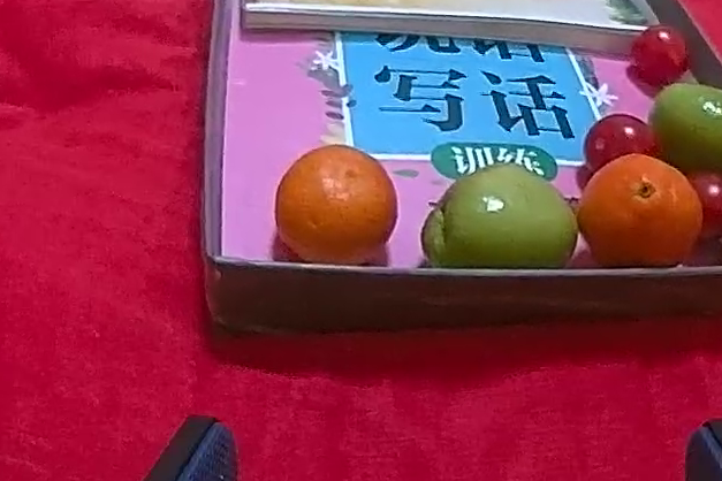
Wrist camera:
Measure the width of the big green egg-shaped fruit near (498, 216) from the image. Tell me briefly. 45 mm wide.
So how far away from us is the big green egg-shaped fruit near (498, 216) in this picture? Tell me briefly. Somewhere near 211 mm.
